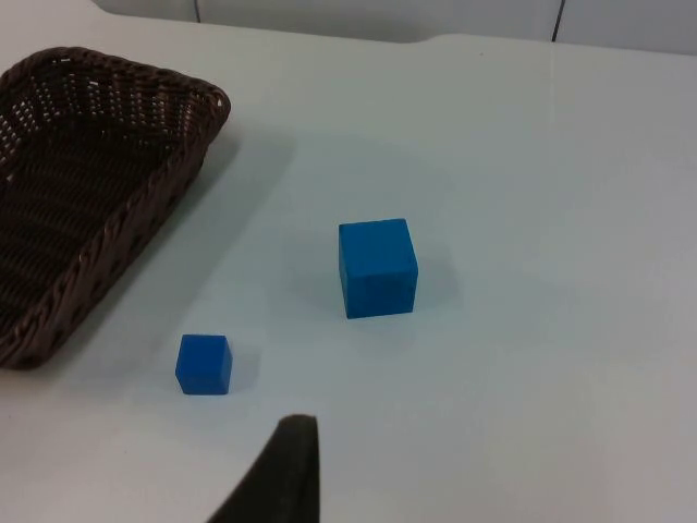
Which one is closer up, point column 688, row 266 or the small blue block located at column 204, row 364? I'd say the small blue block located at column 204, row 364.
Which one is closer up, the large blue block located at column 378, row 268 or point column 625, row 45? I'd say the large blue block located at column 378, row 268.
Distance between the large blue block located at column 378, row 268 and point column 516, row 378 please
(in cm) approx 12.0 centimeters
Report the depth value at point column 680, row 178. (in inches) Looks like 22.8 inches.
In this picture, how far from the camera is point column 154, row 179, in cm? The camera is 48.5 centimeters from point column 154, row 179.
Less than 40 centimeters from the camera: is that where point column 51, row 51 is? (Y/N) N.
